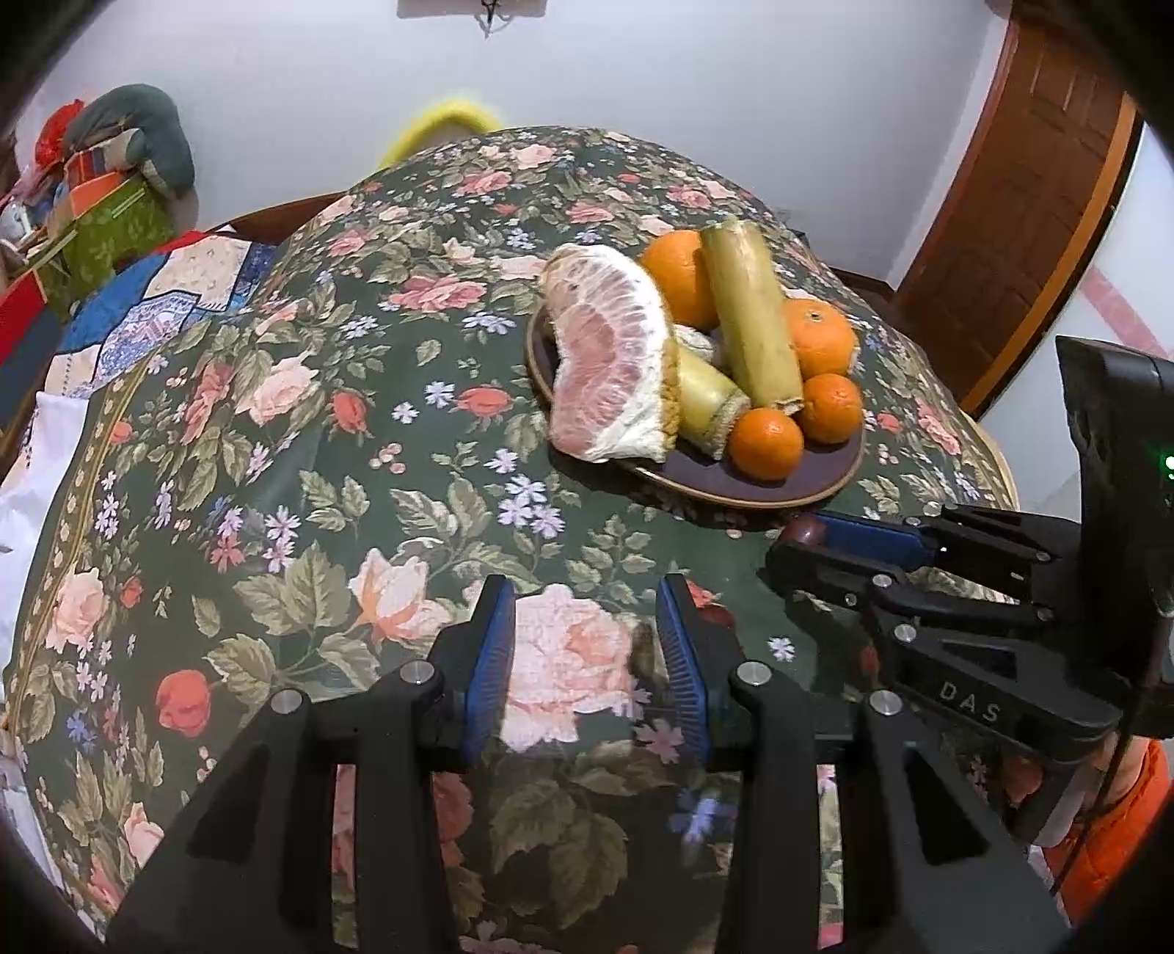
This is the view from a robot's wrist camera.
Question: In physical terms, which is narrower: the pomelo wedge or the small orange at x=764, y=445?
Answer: The small orange.

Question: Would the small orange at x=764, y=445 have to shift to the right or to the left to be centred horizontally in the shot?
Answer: Left.

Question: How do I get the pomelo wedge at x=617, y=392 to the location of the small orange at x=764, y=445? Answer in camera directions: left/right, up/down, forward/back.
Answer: 6.3 cm to the right, then 1.9 cm down, then 0.9 cm forward.

